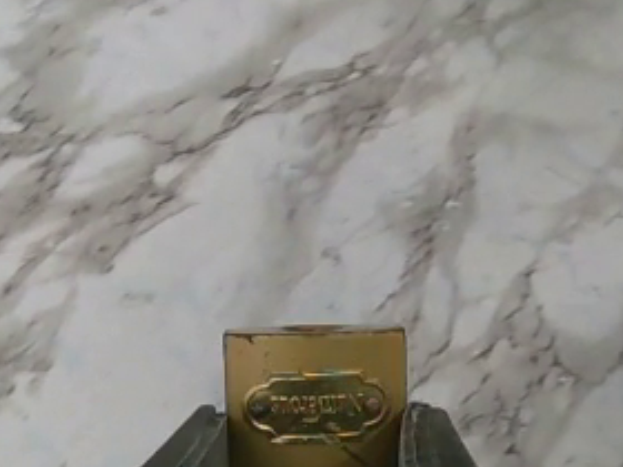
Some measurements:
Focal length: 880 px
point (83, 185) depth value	14.6 in.
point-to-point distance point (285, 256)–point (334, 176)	1.8 in.
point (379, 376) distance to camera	5.5 in.
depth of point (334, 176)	14.8 in.
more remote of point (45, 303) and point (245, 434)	Point (45, 303).
